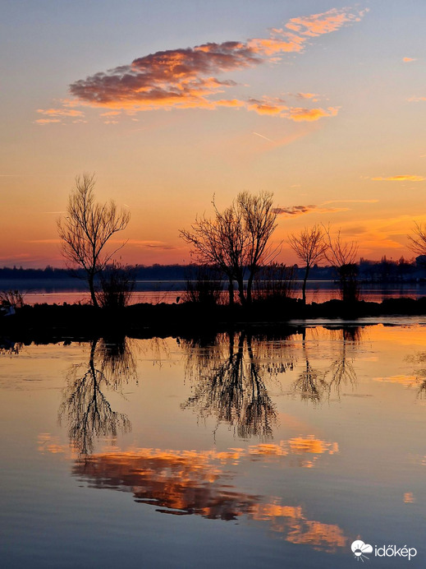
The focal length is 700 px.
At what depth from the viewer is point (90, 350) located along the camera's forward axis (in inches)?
777

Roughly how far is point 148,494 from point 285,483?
55.5 inches

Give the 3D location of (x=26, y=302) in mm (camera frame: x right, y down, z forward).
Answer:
(-13638, 1292, 51000)

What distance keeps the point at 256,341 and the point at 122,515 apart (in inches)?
635

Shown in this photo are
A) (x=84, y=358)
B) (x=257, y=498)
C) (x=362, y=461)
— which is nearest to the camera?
(x=257, y=498)

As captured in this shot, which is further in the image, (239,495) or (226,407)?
(226,407)

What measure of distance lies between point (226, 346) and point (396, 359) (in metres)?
5.41

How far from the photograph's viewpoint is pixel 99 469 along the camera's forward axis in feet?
25.1

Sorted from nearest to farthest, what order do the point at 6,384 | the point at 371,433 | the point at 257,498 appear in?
the point at 257,498 < the point at 371,433 < the point at 6,384

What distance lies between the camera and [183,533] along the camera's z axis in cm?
580

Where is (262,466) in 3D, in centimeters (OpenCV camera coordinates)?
(55, 202, 775)

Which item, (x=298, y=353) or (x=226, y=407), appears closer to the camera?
(x=226, y=407)

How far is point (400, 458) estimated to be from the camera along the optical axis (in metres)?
8.00

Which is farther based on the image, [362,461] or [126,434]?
[126,434]

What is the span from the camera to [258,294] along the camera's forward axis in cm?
3506

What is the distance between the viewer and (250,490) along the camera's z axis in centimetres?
693

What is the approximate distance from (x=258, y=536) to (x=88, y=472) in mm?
2490

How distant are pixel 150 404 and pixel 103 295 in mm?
19048

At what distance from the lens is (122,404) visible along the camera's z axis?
11.5m

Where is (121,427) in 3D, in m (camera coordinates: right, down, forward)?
(-1.30, 2.02, 9.87)

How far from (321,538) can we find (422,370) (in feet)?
33.6

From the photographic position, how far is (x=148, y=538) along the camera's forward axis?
571cm

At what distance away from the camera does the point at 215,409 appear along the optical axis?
36.5ft
